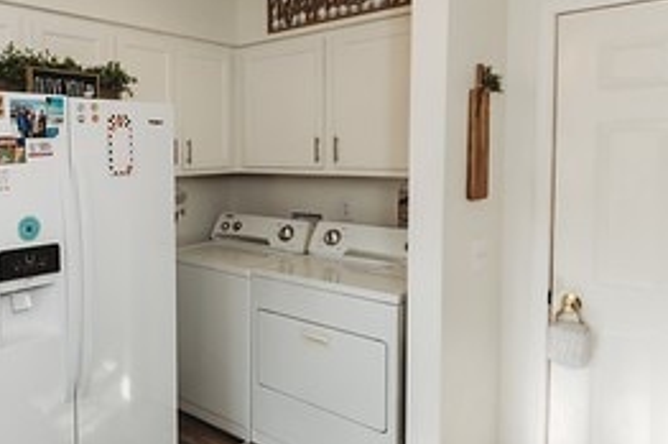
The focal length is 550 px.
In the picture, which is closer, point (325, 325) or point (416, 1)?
point (416, 1)

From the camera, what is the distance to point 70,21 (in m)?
2.24

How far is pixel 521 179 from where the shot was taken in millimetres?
2674

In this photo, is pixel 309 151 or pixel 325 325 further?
pixel 309 151

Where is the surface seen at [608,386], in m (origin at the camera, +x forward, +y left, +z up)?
(2.66, -0.99, -0.63)

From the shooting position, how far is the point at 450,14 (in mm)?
2086

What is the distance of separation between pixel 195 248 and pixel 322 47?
134cm

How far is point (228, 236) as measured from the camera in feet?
11.1

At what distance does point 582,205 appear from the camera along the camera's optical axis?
260 cm

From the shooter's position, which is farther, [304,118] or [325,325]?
[304,118]

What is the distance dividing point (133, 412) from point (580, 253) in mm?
1895

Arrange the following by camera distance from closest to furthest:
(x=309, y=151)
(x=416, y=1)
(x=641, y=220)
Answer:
(x=416, y=1), (x=641, y=220), (x=309, y=151)

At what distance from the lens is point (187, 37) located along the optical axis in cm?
286

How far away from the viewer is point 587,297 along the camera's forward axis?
2.64 meters

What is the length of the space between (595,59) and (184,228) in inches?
85.0

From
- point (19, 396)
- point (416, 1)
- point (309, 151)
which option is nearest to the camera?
point (19, 396)

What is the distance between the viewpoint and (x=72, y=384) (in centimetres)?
184

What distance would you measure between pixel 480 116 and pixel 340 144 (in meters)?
0.82

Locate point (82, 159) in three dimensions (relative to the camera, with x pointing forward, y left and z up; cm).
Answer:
(178, 89, 22)

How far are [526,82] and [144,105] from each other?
1597mm

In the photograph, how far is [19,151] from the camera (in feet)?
5.21

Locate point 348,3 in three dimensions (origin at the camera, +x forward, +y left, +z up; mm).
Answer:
(2857, -35, 1108)

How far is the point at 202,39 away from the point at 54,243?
5.49ft
